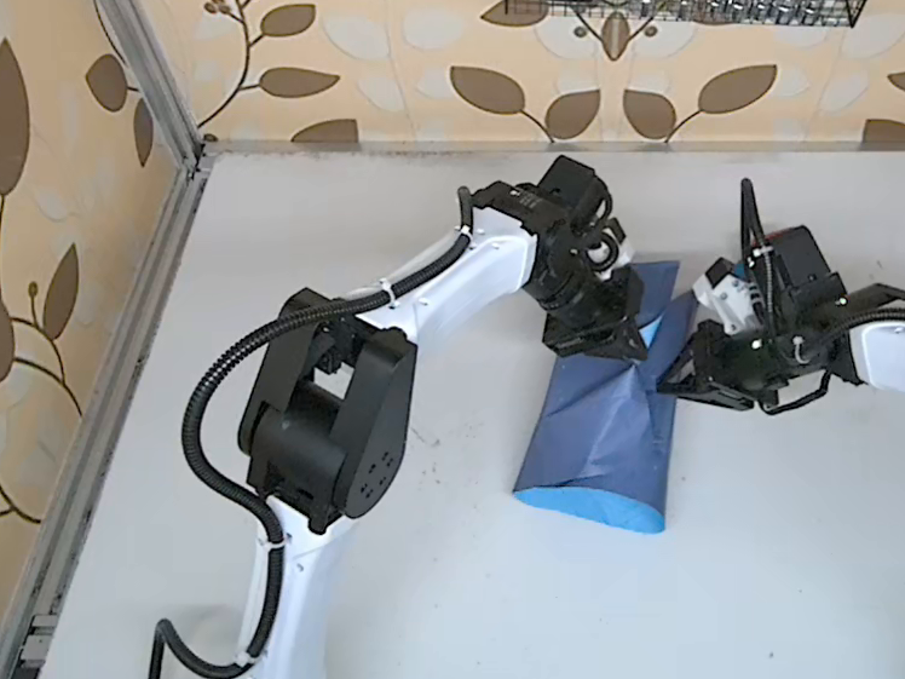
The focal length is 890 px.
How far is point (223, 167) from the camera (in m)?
1.234
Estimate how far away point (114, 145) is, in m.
1.115
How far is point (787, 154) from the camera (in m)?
1.220
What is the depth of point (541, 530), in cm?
88.3
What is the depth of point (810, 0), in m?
0.887
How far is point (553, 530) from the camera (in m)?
0.882
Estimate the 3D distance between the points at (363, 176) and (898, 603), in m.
0.841
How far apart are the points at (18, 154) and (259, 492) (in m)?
0.536
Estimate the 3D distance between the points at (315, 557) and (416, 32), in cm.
70.6
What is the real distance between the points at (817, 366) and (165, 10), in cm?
87.8
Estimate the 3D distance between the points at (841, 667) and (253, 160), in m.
0.932
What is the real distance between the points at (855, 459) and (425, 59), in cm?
70.4
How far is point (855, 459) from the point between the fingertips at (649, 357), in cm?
23.6
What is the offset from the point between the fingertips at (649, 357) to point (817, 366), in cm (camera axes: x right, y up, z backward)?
11.2, 2.1, 20.9
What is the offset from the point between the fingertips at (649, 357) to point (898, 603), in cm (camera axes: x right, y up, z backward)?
23.1, -22.6, 6.5
